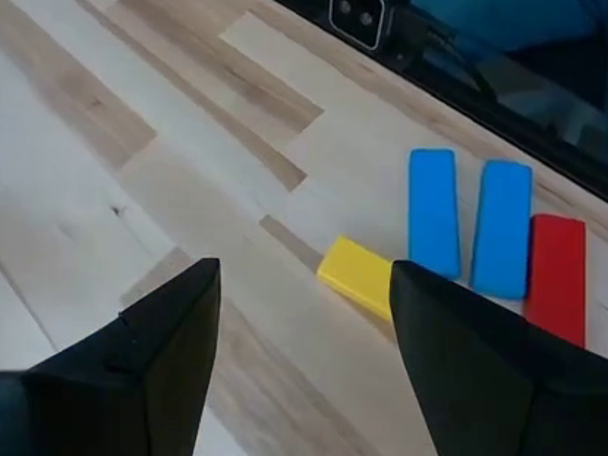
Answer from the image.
To widen the gap between the yellow block located at x=356, y=274 and the red block located at x=555, y=279 by nudging only the red block located at x=555, y=279, which side of the red block located at x=555, y=279 do you touch, right or left, in the camera's view?
Answer: Left
Suppose a light puff of air blows the red block located at x=555, y=279 slightly toward the camera's left. Do the red block located at x=555, y=279 and the yellow block located at x=356, y=274 end up closer together or further apart?
Answer: Closer together
